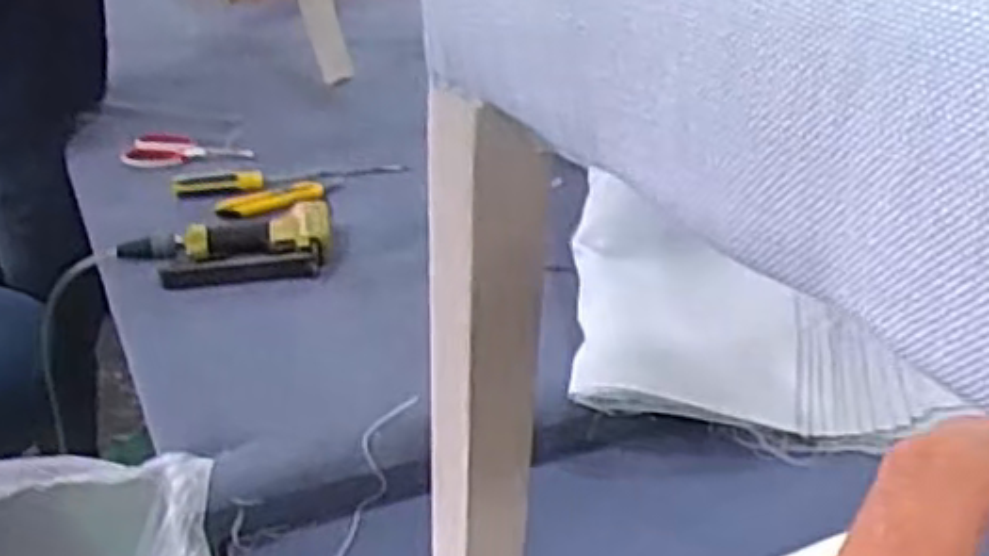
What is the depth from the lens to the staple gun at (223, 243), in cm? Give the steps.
Opposite edges: (119, 258), (331, 214)
Actual size across the view ≈ 25.2 cm
Size in the image = √((331 − 119)² + (258 − 214)²) = 217 px
Focal length ≈ 1200 px
Distance from the camera = focal length × actual size / size in the image = 1200 × 25.2 / 217 = 139.4 cm
